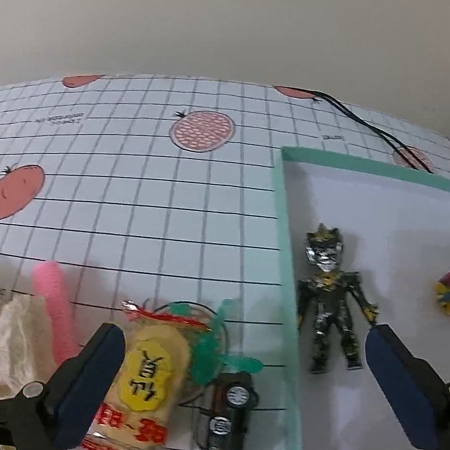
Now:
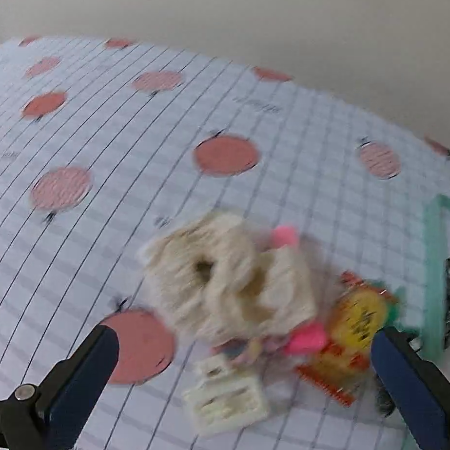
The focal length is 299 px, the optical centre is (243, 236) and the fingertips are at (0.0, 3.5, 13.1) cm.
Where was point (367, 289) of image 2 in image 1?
[159, 321]
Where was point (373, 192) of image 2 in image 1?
[186, 175]
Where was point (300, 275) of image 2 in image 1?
[19, 334]
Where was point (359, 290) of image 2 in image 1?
[144, 326]
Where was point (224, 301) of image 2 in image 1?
out of view
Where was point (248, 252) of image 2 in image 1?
out of view
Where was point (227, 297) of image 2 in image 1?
out of view
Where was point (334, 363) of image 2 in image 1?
[116, 438]
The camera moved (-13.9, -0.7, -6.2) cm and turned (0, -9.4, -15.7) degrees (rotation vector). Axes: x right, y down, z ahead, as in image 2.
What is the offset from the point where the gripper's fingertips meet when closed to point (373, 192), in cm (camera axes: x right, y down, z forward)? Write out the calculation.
In image 1: (186, 175)
Lens distortion: too large to triangulate
Depth ≈ 31.5 cm
Right of the camera ≈ 14.9 cm
Down from the camera ≈ -5.1 cm
Offset = (right, down, depth) − fingertips = (14.9, -5.1, 31.5) − (0.0, 3.5, 13.1) = (14.9, -8.6, 18.4) cm
Would the fingertips close on that exact spot? no
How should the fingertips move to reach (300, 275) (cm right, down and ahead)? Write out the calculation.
In image 1: (19, 334)
Lens distortion: too large to triangulate
Depth ≈ 19.2 cm
Right of the camera = (x − centre x) × depth ÷ focal length = (300 − 243) × 19.2 ÷ 299 = 3.7 cm
Down from the camera = (y − centre y) × depth ÷ focal length = (275 − 236) × 19.2 ÷ 299 = 2.5 cm
Offset = (right, down, depth) − fingertips = (3.7, 2.5, 19.2) − (0.0, 3.5, 13.1) = (3.7, -1.0, 6.1) cm
Would the fingertips close on that exact spot? no
